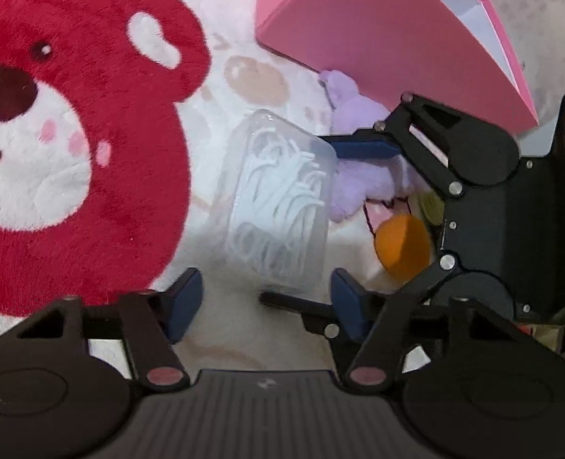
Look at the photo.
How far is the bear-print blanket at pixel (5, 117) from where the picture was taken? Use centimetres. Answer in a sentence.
The z-distance from the camera to the bear-print blanket at pixel (5, 117) is 11.9 centimeters.
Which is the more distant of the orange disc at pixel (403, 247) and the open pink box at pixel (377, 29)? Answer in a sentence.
Of the two, the orange disc at pixel (403, 247) and the open pink box at pixel (377, 29), the farther is the orange disc.
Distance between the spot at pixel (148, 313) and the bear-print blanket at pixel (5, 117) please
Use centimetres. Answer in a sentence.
The bear-print blanket at pixel (5, 117) lies at a distance from the spot at pixel (148, 313) of about 12.3 centimeters.
